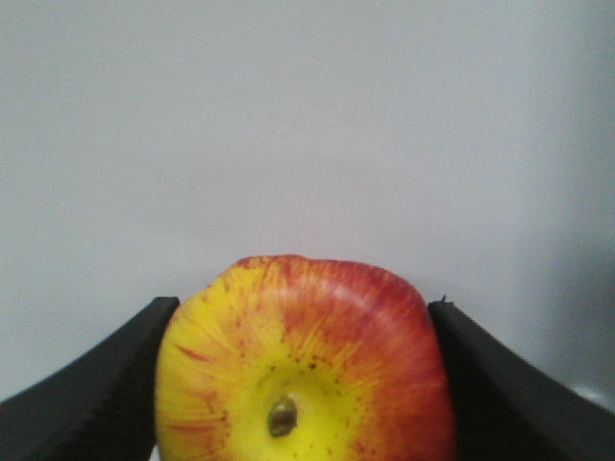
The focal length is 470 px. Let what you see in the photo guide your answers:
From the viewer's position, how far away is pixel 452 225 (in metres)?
0.154

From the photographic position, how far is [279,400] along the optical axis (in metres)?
0.074

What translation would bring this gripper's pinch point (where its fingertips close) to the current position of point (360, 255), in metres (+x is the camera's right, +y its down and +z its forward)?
(0.018, -0.016, 0.036)

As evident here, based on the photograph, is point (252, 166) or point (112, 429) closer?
point (112, 429)

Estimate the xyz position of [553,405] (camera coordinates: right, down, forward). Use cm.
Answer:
(4.0, 3.1, 7.8)

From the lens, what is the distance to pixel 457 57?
150 millimetres

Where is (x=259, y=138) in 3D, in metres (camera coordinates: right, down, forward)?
(-0.015, -0.025, 0.158)

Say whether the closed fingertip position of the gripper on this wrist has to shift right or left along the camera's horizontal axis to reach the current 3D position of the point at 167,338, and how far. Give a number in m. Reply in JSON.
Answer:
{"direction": "left", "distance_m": 0.030}

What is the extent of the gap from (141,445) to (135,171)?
9.3 cm

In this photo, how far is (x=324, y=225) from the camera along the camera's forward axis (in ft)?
0.515

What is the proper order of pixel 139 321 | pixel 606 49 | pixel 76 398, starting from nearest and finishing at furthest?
pixel 76 398 < pixel 139 321 < pixel 606 49

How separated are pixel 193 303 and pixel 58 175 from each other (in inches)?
3.62

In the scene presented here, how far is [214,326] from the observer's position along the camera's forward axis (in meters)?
0.101

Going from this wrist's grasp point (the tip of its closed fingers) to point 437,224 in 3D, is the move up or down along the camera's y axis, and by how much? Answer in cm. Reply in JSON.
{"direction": "up", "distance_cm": 2.7}

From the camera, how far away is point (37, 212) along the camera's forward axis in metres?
0.168

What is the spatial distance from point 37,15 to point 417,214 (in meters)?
0.143

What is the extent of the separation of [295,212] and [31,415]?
0.097 metres

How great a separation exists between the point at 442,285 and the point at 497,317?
0.066ft

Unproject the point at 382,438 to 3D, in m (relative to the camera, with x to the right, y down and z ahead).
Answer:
(0.015, 0.044, 0.094)

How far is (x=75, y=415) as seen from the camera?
0.073 m

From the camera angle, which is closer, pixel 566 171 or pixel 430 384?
pixel 430 384

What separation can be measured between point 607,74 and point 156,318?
0.146 metres

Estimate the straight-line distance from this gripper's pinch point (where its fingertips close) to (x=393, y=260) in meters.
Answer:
0.048

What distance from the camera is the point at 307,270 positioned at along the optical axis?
10.5 cm

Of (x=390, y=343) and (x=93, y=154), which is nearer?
(x=390, y=343)

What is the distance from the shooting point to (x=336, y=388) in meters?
0.078

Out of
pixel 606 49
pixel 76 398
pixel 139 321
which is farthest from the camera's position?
pixel 606 49
